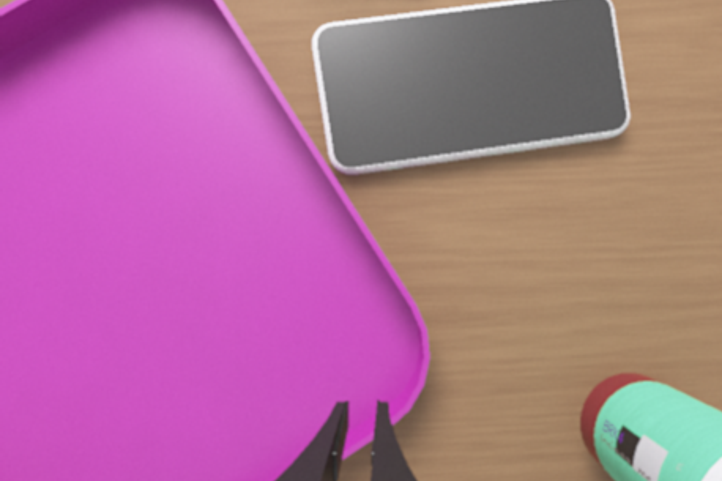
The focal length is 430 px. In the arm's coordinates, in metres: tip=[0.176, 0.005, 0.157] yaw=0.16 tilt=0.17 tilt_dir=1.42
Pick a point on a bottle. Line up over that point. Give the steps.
Bottle: at (695, 464)
Where the gripper would land: (370, 331)
Offset right in the image ~ 0.110 m
Offset up in the image ~ -0.034 m
Image right, in the arm's axes = (cos(yaw), sin(yaw)) = (cos(0.16), sin(0.16)) = (0.987, 0.159)
Image up, in the arm's axes = (-sin(yaw), cos(yaw)) = (-0.159, 0.987)
Move = offset right * image right + offset up * image up = 0.110 * (0.987, 0.159) + (-0.034) * (-0.159, 0.987) = (0.114, -0.016) m
Target = tip + move = (0.176, 0.005) + (0.114, -0.016) = (0.290, -0.011) m
Distance to move = sqrt(0.114**2 + (-0.016)**2) = 0.115 m
Lined up already (within 0.02 m)? 0.115 >= 0.02, so no
